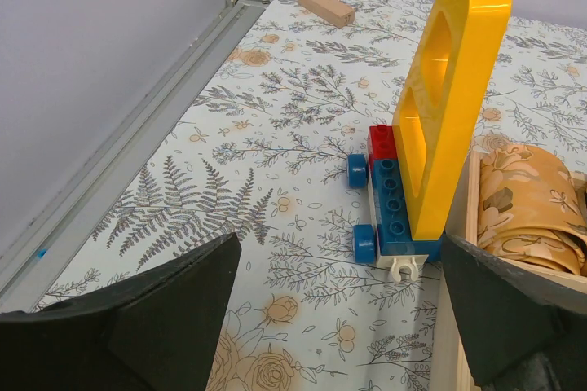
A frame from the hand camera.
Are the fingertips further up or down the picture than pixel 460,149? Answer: Down.
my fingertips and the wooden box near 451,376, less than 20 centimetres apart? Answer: Yes.
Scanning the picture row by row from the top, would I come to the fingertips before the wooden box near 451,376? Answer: Yes.
